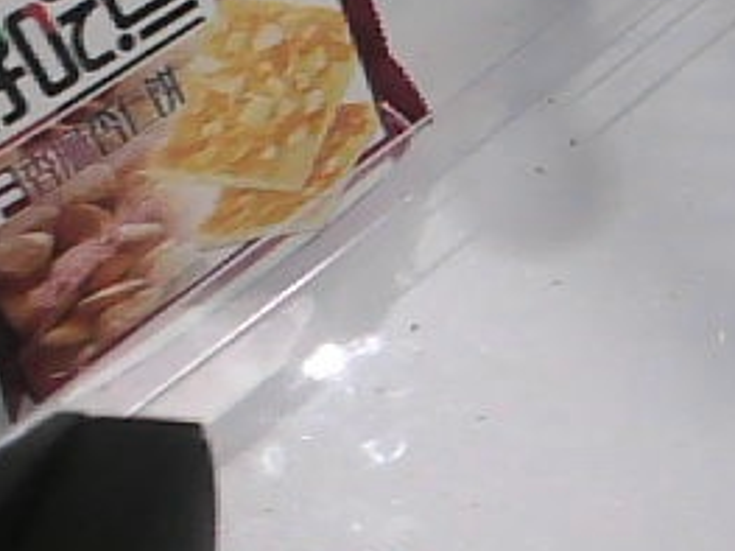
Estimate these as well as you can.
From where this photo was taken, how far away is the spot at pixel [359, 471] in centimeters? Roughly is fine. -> Approximately 39 centimeters.
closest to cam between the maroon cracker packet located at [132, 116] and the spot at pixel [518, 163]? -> The maroon cracker packet located at [132, 116], by the look of it.
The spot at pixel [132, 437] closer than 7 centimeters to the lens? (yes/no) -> No.
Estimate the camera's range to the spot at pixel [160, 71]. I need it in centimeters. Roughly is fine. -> I'd say 36 centimeters.
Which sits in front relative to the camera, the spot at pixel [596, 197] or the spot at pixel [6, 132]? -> The spot at pixel [6, 132] is in front.
